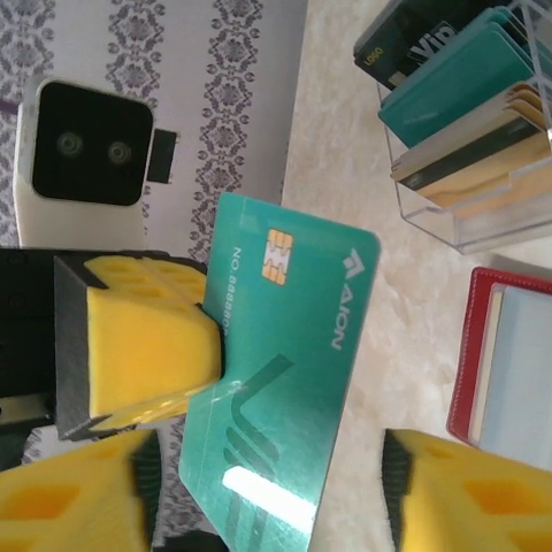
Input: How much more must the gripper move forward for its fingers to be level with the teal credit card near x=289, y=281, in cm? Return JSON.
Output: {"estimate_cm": 1.7}
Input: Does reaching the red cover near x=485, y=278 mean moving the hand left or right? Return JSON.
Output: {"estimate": "right"}
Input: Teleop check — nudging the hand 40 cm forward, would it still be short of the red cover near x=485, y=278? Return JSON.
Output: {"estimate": false}
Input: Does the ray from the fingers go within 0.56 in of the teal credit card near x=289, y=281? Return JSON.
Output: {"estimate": false}
